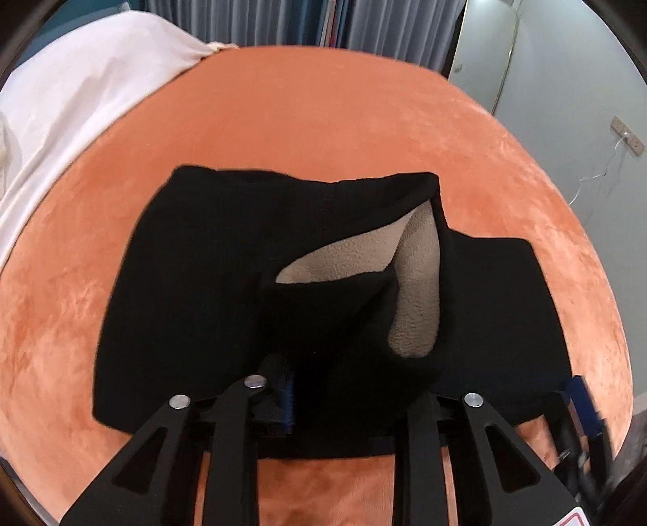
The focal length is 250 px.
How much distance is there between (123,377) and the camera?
10.7 cm

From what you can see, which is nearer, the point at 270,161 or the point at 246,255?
the point at 246,255

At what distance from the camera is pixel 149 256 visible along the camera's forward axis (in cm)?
15.5

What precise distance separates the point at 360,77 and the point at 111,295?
28.00 inches

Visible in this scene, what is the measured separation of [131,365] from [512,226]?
0.41 m

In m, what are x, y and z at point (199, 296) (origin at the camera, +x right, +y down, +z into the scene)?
(-0.076, 0.017, 0.142)

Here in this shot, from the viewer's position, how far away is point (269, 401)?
0.250 ft

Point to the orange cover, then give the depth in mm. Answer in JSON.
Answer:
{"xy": [324, 121], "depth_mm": 314}

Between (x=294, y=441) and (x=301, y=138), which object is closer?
(x=294, y=441)

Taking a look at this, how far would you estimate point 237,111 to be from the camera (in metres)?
0.32

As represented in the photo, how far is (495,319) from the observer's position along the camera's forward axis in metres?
0.16

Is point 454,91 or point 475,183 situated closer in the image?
point 475,183

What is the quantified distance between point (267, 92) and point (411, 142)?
0.28 metres

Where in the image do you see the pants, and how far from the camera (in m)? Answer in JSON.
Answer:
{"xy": [210, 283], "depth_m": 0.148}

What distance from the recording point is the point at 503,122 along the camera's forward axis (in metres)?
1.35

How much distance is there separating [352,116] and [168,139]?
11.02 inches

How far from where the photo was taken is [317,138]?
28.2cm

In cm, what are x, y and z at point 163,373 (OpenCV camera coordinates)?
(-9.1, 6.0, 11.5)

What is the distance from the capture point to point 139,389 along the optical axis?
0.11 m
